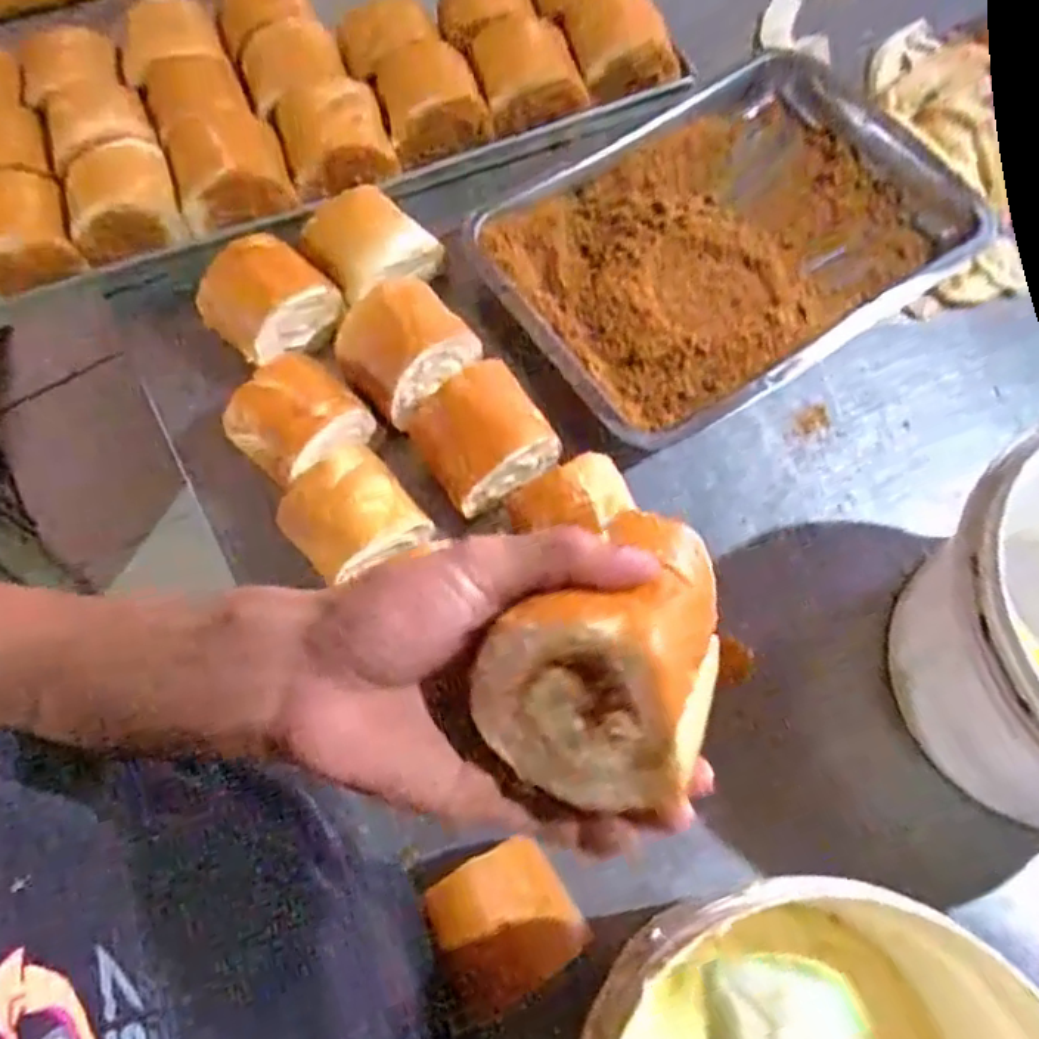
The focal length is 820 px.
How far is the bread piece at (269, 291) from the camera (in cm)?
62.1
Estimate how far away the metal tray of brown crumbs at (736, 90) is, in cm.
65.0
